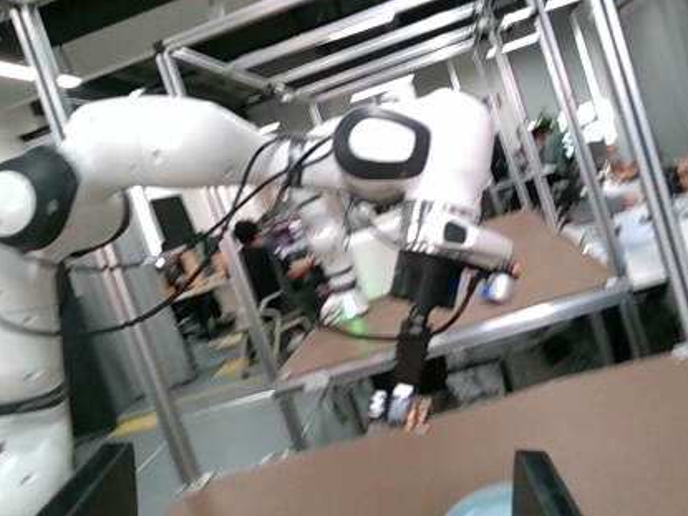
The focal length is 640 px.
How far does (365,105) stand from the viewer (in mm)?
716

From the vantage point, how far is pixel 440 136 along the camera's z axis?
2.324ft

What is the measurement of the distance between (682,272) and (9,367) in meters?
1.18

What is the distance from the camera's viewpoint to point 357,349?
213.3 cm

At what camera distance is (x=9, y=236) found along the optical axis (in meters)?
0.65

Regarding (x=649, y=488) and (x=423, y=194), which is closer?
(x=423, y=194)

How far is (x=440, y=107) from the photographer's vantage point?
0.73 meters

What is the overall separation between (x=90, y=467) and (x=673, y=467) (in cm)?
100.1

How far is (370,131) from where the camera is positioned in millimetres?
691

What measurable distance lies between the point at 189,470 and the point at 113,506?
1.46m

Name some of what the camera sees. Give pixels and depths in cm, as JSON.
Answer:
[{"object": "switch", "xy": [403, 408], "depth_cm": 73.7}]

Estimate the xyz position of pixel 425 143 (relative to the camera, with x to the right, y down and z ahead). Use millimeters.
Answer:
(89, -125, 691)

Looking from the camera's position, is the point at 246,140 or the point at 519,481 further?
the point at 246,140

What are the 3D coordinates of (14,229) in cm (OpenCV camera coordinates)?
(-32.5, -2.9, 64.5)

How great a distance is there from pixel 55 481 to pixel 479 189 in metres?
0.55

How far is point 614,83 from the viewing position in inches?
48.45

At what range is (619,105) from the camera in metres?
1.24

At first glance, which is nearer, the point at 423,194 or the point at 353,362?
the point at 423,194
